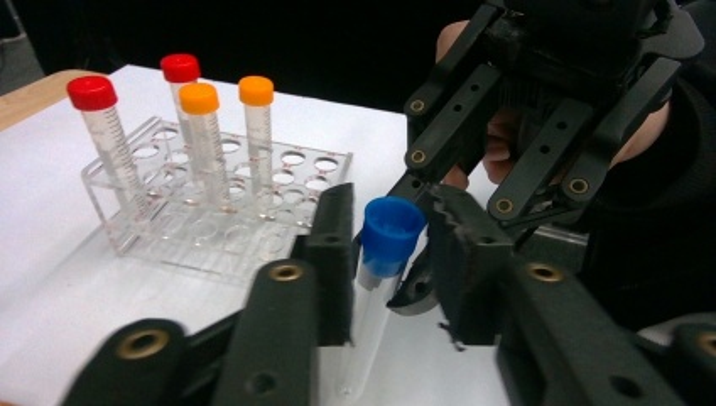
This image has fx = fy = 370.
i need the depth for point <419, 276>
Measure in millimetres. approximately 115 millimetres
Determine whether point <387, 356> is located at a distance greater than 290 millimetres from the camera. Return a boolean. false
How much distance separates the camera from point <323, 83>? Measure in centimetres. approximately 99.4 centimetres
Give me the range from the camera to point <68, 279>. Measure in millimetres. approximately 243 millimetres
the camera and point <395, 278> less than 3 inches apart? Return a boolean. false
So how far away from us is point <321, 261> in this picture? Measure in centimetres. approximately 7.3 centimetres
